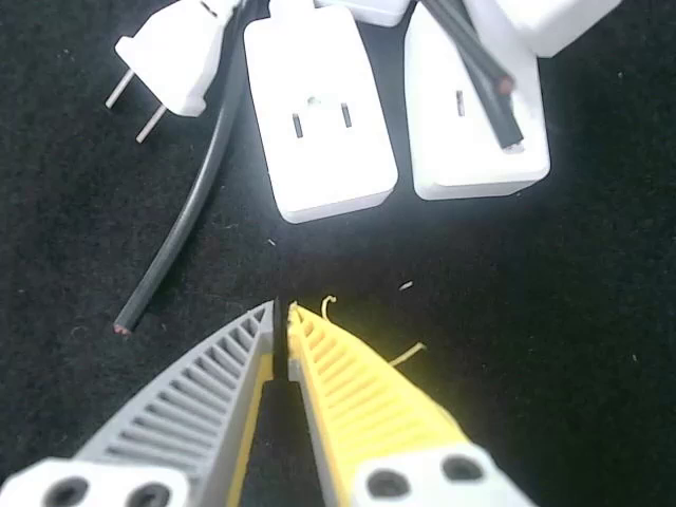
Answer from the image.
Input: From the viewpoint of this shot, is the spot at pixel (446, 86) under 300 millimetres away? (Y/N)
Output: Y
Input: Range to the socket at (317, 127) in mm? A rough figure will do. Say it as you would aloud.
Output: one hundred nineteen millimetres
Input: What's the depth to the spot at pixel (603, 186) in mm? A rough figure will do. Say it as you would aloud.
Output: one hundred thirty-eight millimetres
Input: Depth estimate for the spot at pixel (543, 360), please. I need it in mm. A rough figure will do. Say it as you would aloud.
Output: one hundred thirty-three millimetres
Input: distance camera the spot at pixel (452, 408)
I need it in mm. A rough figure will do. Say it as you would aloud.
Output: one hundred thirty-two millimetres
Input: how far is the socket at (317, 127) from the spot at pixel (452, 408) in real life
I need it in mm. A rough figure will do. Say it as you would aloud.
Output: eighty-three millimetres
Input: how far away is the spot at pixel (377, 319) from the camera in this shot
I need it in mm. A rough figure will do. Say it as you would aloud.
Output: one hundred thirty-three millimetres
